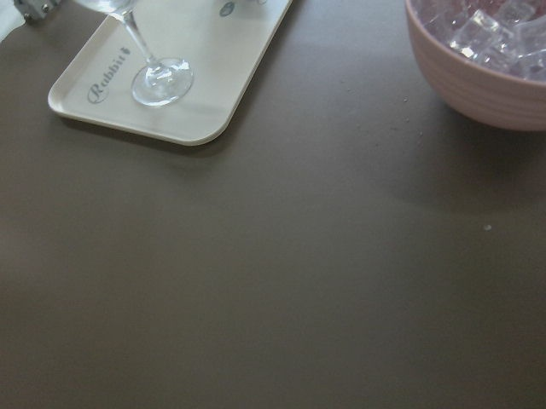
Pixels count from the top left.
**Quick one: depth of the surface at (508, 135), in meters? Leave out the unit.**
0.341

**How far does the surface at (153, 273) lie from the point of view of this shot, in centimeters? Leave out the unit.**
32.0

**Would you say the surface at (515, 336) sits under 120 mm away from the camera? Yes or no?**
no

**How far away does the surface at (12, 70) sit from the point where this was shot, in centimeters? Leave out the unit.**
50.6

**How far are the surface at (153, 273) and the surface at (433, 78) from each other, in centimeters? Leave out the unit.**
26.6

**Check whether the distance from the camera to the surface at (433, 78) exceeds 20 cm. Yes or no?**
yes

